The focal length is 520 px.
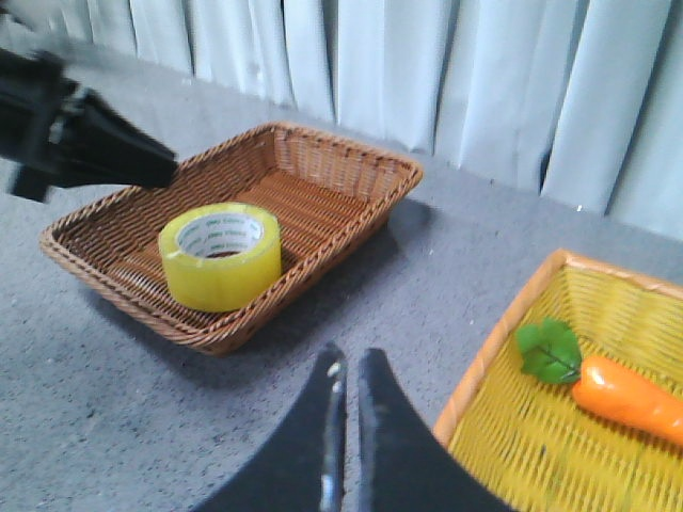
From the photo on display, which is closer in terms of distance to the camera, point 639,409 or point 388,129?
point 639,409

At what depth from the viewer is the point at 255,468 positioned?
71 millimetres

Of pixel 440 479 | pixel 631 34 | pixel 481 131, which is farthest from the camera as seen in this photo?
pixel 481 131

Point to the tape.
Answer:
[218, 257]

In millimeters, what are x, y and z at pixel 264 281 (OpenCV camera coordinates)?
(-73, 33, 470)

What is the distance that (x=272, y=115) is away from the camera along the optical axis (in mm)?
870

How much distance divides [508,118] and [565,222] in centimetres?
14.0

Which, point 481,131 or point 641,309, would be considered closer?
point 641,309

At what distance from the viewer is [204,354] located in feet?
1.482

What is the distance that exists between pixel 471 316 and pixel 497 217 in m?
0.180

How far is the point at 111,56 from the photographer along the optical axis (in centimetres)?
113.5

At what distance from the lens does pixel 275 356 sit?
0.450m

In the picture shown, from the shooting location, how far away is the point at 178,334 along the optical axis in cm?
38.2

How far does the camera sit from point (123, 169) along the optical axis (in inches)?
13.38

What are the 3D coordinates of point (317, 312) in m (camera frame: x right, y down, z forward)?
(-0.027, 0.064, 0.494)

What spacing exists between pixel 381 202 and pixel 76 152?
286mm

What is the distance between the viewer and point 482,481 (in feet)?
1.093

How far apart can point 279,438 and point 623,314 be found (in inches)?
16.94
